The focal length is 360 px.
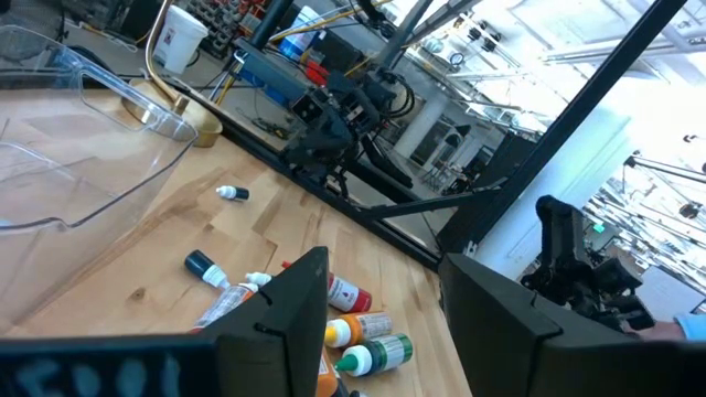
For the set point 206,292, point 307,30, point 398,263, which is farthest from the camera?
point 307,30

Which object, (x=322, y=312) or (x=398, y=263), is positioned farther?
(x=398, y=263)

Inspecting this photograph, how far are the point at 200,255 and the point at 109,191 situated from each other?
126 millimetres

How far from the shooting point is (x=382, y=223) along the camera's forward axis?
78.6 centimetres

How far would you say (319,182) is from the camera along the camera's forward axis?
2.327 feet

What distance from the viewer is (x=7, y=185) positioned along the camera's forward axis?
0.300 meters

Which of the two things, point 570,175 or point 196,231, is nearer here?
point 196,231

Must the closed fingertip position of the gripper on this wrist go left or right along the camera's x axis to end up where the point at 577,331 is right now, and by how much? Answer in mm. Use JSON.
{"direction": "right", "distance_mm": 28}

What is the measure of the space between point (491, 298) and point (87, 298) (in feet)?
0.976

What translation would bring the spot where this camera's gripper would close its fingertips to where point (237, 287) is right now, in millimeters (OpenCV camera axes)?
(-121, 61, 226)

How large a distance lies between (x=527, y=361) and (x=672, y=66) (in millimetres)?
4238

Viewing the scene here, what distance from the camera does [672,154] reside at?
3690mm

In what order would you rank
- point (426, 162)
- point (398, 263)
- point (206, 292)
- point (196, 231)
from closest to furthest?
point (206, 292)
point (196, 231)
point (398, 263)
point (426, 162)

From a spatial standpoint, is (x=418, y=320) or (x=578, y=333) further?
(x=418, y=320)

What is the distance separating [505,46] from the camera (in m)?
4.427

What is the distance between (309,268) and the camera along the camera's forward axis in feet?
0.290

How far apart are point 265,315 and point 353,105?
0.503m

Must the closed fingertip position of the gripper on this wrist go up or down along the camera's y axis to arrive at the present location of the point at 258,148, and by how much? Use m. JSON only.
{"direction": "up", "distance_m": 0.122}

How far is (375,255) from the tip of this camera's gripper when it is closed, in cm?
54.8

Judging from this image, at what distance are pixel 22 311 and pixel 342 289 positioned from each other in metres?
0.287

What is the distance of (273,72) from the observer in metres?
1.124

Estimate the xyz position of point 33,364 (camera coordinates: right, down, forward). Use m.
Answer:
(-0.032, 0.016, 0.035)

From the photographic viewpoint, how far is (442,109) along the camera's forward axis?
4.317m

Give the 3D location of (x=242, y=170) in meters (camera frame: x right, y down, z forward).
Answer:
(-0.190, -0.053, 0.598)

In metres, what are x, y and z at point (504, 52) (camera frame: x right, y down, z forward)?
(1.863, -1.872, 4.445)

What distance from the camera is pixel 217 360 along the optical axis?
3.5cm

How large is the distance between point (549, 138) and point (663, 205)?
4358 mm
